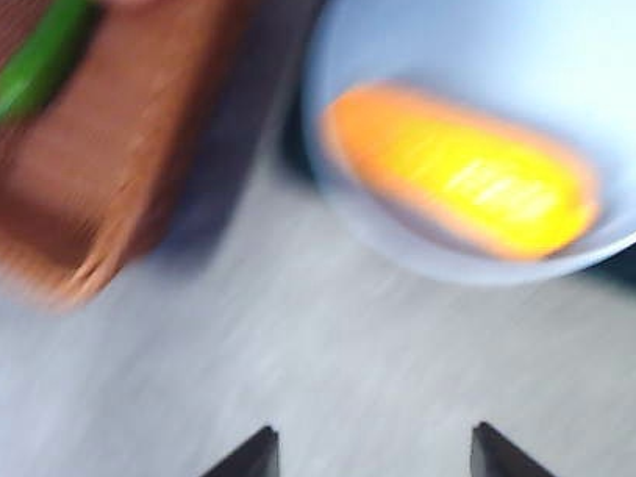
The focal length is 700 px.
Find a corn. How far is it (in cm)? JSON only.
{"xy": [463, 190], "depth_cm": 29.8}
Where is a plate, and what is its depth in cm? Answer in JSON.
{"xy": [549, 14], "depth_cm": 33.6}
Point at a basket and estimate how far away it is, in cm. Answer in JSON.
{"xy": [97, 124], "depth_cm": 45.2}
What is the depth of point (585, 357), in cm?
31.3
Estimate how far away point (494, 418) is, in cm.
32.5
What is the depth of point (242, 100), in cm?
41.6
